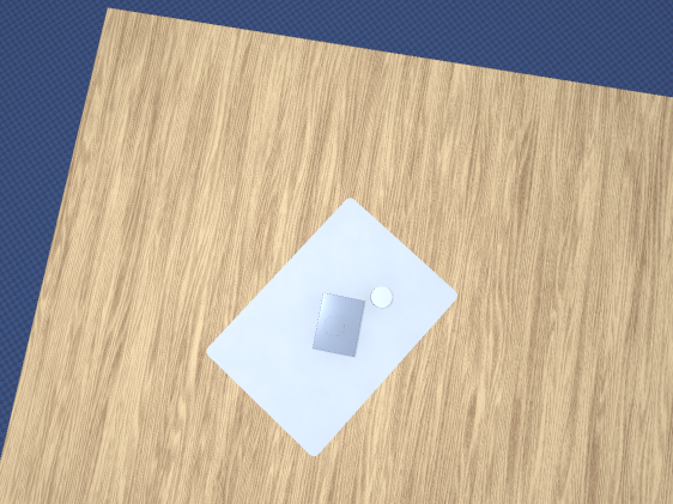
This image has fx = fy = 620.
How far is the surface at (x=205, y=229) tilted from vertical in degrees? 90 deg
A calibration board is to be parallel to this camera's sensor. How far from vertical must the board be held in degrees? 84 deg
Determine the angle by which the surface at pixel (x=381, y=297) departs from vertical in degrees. 90 deg
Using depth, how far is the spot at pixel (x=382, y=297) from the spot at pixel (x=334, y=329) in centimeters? 9.3 centimetres
